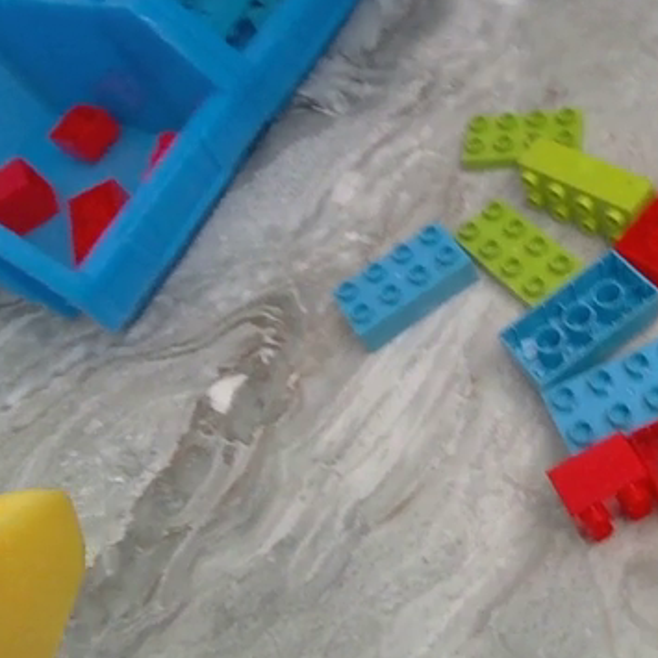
To find the lime green brick @ [516, 253] in a copy of this photo rotated 180 degrees, should you look on the left or right?
Answer: left
To set a cup down right next to the lime green brick @ [516, 253], which side of the image should it go on, left or right?
Answer: right
If the robot turns its camera a little to the left, does the blue bin @ [58, 15] move toward the middle of the view?
Answer: yes
